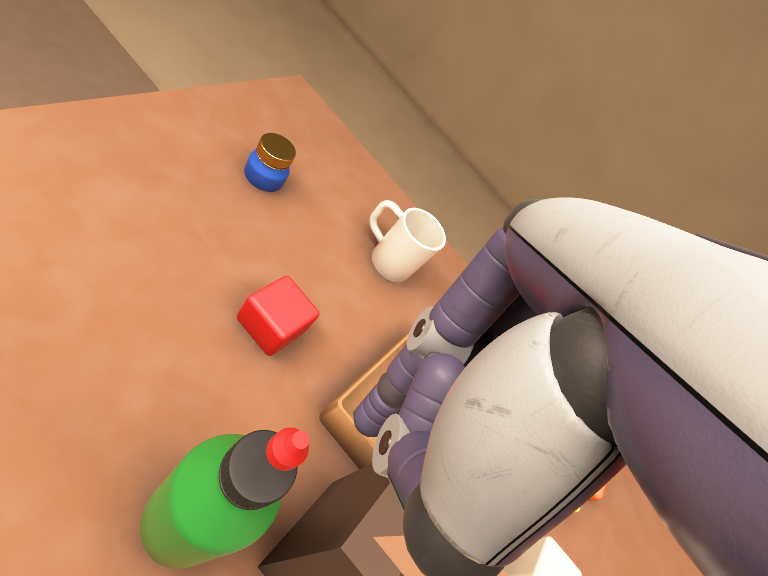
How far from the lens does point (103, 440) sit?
0.375 meters

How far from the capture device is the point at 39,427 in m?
0.357

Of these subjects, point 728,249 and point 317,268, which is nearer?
point 728,249

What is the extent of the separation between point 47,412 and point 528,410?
0.420 meters

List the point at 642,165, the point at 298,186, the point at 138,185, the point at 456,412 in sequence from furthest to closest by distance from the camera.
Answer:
1. the point at 642,165
2. the point at 298,186
3. the point at 138,185
4. the point at 456,412

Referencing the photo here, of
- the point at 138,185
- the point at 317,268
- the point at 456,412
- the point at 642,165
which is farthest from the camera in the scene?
the point at 642,165

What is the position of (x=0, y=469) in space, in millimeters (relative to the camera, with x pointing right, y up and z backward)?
(-282, -134, -333)

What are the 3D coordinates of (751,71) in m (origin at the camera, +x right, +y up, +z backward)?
(1.420, 0.836, -1.748)

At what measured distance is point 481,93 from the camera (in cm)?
236.2

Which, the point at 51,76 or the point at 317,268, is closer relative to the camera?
the point at 317,268

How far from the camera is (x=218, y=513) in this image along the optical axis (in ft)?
0.820

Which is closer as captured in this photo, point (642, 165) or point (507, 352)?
point (507, 352)

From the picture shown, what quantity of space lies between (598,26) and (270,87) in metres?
1.843

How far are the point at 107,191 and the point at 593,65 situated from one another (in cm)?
217.0

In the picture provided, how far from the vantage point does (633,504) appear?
678mm

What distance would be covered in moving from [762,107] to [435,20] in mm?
1503

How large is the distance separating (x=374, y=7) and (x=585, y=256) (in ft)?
9.381

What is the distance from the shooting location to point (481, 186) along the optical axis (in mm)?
2517

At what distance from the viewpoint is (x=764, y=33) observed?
1.685 meters

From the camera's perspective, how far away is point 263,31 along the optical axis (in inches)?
85.61

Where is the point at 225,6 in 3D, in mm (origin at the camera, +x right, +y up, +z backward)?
(-741, 1317, -2116)

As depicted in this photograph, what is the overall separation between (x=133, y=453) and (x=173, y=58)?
1.819 meters

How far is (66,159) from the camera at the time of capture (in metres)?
0.486
